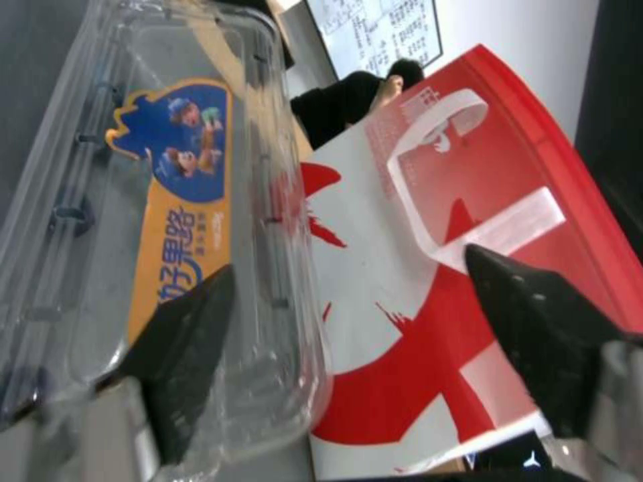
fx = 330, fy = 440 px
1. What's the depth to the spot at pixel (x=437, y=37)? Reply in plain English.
It's roughly 8.9 feet from the lens.
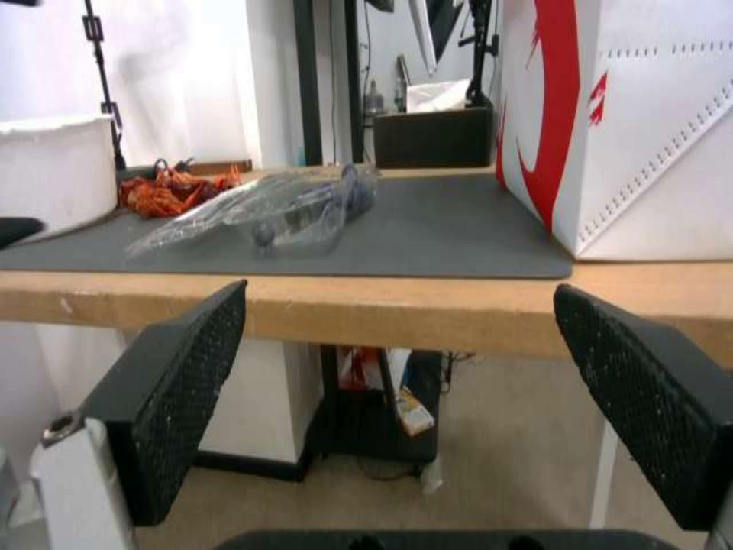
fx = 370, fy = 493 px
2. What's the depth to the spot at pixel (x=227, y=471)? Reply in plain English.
It's roughly 4.0 feet from the lens.
